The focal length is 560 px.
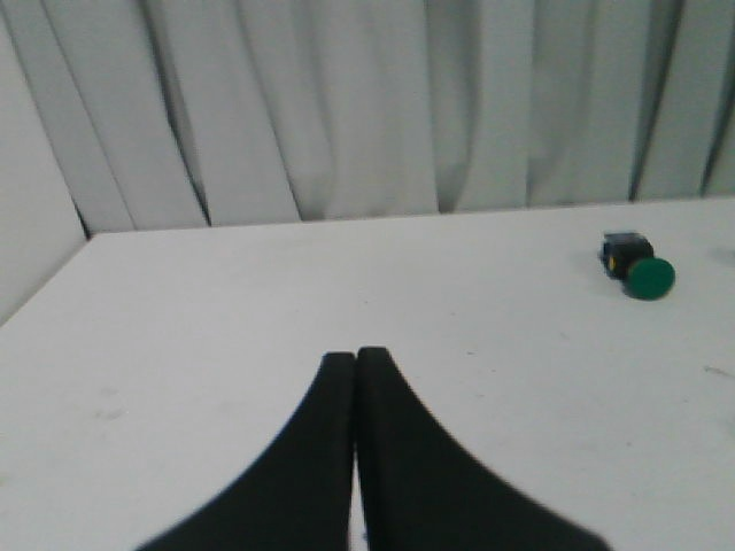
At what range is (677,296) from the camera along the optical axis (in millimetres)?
528

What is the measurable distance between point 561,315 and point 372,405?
0.46 meters

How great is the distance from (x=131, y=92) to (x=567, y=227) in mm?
534

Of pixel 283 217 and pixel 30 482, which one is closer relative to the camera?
pixel 30 482

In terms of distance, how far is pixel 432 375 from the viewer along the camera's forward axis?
46.0cm

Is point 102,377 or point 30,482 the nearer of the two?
point 30,482

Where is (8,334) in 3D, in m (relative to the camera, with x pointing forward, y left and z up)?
(0.570, 0.361, -0.085)

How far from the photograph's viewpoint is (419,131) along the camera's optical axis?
2.068 ft

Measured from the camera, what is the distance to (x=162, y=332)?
0.55 meters

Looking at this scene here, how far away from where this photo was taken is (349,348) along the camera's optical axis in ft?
1.65

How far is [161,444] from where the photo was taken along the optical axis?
0.41 meters

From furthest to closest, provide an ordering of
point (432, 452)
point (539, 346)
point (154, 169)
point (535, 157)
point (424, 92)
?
point (154, 169) > point (535, 157) > point (424, 92) > point (539, 346) > point (432, 452)

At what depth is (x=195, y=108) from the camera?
64.9 cm

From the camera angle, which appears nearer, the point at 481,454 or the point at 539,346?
the point at 481,454

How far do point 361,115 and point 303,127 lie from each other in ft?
0.25

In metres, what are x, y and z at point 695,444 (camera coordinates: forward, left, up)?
(0.372, -0.214, -0.128)

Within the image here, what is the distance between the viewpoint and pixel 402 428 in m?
0.08

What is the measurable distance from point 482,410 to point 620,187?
0.37m

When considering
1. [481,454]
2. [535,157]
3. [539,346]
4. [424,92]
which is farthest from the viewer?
[535,157]

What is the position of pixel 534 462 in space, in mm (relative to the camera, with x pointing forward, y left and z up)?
(373, -109, -139)

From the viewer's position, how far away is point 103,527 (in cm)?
35.4

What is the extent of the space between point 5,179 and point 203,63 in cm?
24.8

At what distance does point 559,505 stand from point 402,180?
1.336 feet
